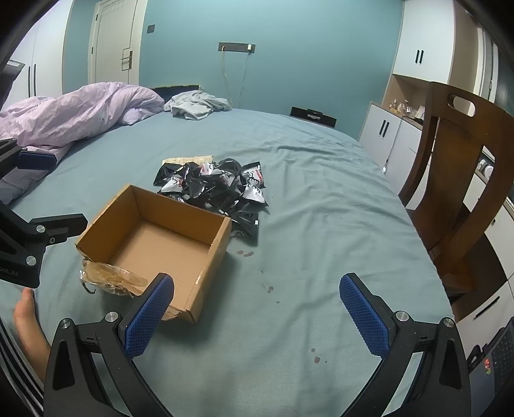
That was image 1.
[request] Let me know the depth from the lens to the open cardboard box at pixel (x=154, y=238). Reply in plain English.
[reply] The open cardboard box at pixel (x=154, y=238) sits about 29.2 cm away.
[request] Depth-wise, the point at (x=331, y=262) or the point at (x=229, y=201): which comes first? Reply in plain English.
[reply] Closer: the point at (x=331, y=262)
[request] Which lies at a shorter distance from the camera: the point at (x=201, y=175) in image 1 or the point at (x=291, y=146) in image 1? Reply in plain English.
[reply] Should be the point at (x=201, y=175) in image 1.
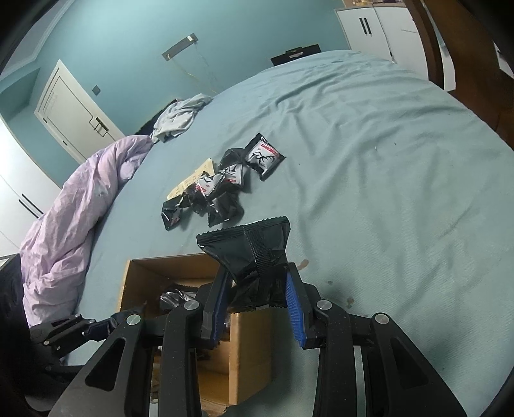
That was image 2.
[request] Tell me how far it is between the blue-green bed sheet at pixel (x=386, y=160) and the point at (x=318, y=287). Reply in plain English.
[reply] 18.8 cm or so.
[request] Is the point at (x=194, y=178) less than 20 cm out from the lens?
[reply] No.
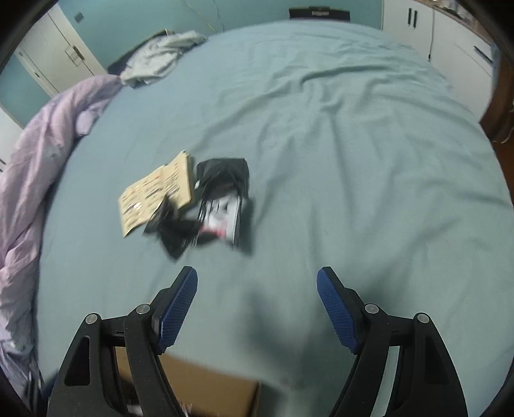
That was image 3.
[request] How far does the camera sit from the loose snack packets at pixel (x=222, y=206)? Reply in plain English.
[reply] About 18.8 cm.
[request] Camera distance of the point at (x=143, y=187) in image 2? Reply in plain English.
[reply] About 54.9 cm from the camera.
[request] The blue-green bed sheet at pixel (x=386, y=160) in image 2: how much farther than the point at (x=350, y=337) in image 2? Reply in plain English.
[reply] By about 16.2 cm.
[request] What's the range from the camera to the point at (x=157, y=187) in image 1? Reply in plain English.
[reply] It's roughly 38.3 cm from the lens.
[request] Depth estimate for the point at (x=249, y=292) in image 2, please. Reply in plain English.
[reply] About 11.0 cm.
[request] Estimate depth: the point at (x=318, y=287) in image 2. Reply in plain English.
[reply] Somewhere near 18.5 cm.
